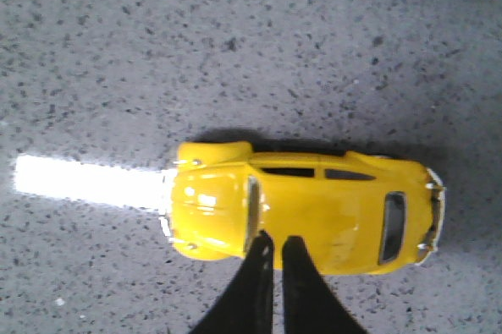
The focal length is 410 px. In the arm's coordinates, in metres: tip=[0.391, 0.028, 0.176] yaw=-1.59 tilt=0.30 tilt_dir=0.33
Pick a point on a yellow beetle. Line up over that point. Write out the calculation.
Yellow beetle: at (366, 213)
Going straight down, the gripper lands at: (283, 239)
Gap right in the image ~ 0.028 m
Gap up in the image ~ 0.008 m
Image right, in the arm's axes = (cos(yaw), sin(yaw)) = (cos(-1.59), sin(-1.59)) = (-0.019, -1.000)
Image up, in the arm's axes = (-sin(yaw), cos(yaw)) = (1.000, -0.019)
Move = gap right * image right + gap up * image up = 0.028 * (-0.019, -1.000) + 0.008 * (1.000, -0.019) = (0.007, -0.028) m
New position = tip + move = (0.391, 0.028) + (0.007, -0.028) = (0.398, 0.000) m
Length of the move = sqrt(0.007**2 + (-0.028)**2) = 0.029 m
Lined up to begin with (within 0.02 m)? 0.029 >= 0.02, so no
